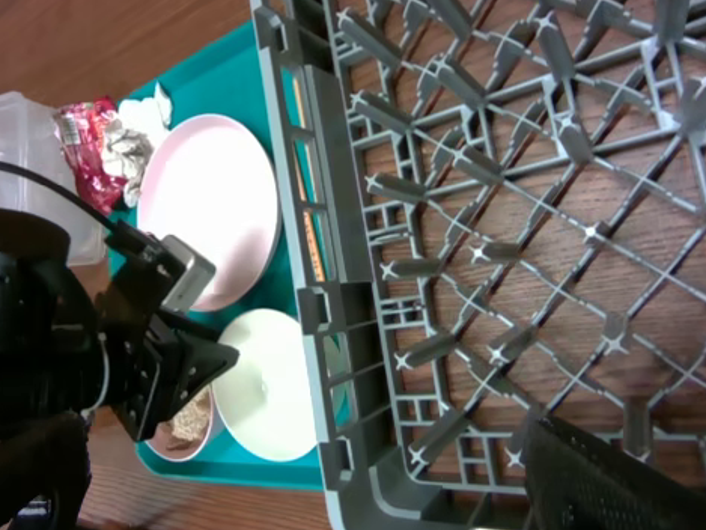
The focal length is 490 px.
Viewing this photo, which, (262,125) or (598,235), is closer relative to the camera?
(598,235)

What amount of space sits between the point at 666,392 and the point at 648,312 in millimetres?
45

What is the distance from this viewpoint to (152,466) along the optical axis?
50.5 centimetres

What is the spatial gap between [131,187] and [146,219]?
3.6cm

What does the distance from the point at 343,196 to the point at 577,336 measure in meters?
0.177

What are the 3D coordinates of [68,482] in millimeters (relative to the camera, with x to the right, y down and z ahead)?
(-52, 40, 84)

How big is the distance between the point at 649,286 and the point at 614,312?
0.023 m

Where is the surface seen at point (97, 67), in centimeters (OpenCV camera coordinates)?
(-31.5, -24.4, 56.8)

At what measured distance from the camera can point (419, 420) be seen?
13.90 inches

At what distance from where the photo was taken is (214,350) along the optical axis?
14.30 inches

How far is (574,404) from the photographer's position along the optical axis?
31.6cm

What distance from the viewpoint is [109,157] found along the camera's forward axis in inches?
19.76

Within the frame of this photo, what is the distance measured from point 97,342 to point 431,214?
0.797 feet

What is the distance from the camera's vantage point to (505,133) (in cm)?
33.3

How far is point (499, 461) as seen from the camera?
0.335m

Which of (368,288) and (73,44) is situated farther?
(73,44)

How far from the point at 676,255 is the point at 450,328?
13.8cm

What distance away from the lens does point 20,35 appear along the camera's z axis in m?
0.657

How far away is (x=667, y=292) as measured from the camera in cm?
29.2

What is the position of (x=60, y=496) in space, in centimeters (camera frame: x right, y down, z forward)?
(-5.1, 4.1, 8.1)

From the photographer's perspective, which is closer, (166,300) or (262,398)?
(166,300)

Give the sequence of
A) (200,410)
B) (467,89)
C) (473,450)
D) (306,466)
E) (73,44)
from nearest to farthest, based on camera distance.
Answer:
(467,89), (473,450), (306,466), (200,410), (73,44)

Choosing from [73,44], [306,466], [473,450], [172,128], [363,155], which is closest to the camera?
[473,450]
